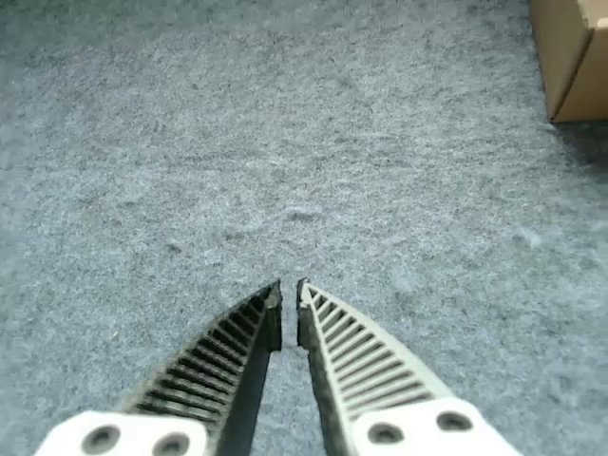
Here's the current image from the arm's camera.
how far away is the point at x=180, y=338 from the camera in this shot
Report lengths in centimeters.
19.1
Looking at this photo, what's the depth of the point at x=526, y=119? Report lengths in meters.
0.191
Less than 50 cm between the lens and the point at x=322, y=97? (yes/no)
Yes
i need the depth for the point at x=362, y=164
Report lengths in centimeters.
20.3
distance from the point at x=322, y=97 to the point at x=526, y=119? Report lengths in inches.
3.8
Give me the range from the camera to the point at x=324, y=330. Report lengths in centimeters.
10.9
